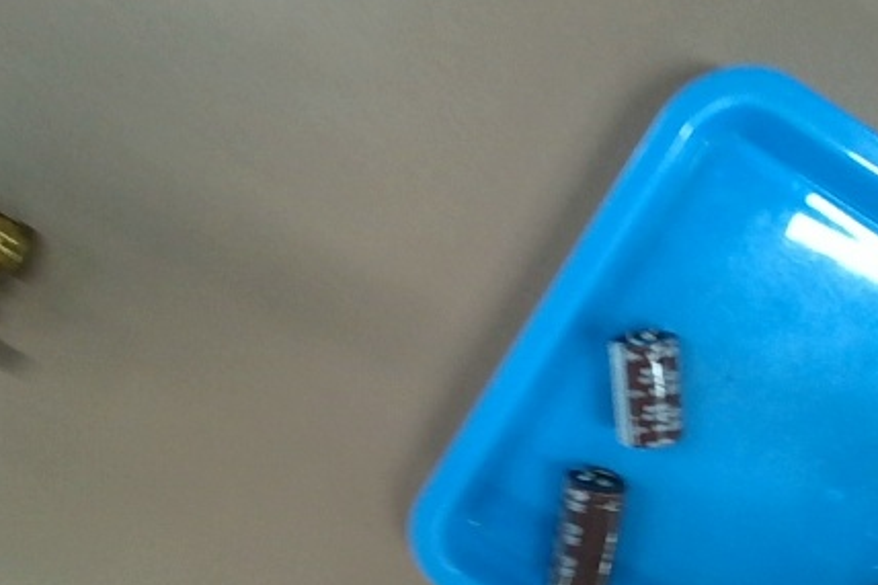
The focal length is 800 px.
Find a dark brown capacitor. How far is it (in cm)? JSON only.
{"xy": [595, 491], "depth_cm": 35.4}
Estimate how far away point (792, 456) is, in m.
0.37
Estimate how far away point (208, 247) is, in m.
0.37
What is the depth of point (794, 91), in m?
0.30
